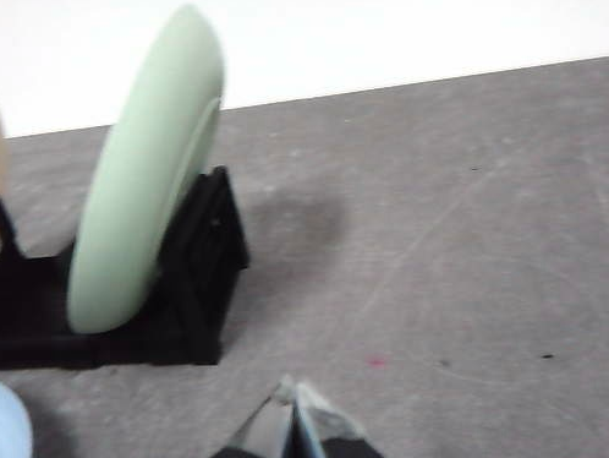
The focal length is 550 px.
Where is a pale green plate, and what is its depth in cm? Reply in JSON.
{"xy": [157, 147], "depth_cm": 24.3}
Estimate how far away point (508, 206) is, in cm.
42.1
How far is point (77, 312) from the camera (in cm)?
27.3
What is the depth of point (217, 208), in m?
0.353
